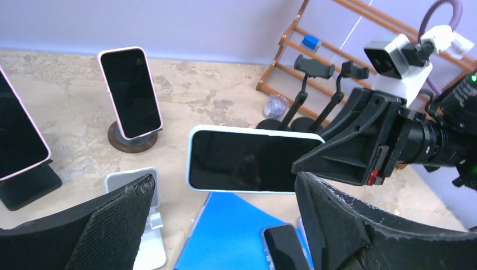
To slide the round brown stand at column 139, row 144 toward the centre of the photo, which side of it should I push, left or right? left
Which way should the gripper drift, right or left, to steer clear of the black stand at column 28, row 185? right
